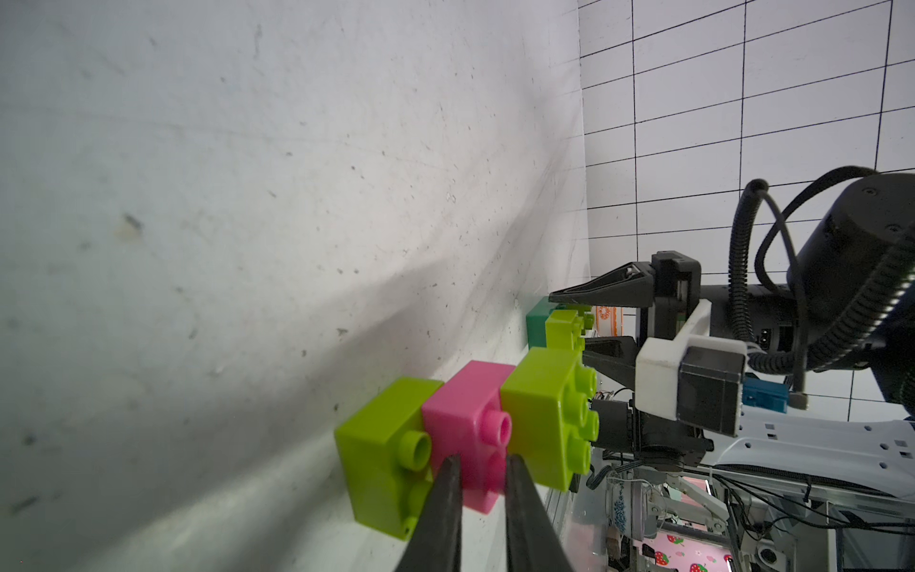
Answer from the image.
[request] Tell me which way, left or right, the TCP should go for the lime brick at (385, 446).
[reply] left
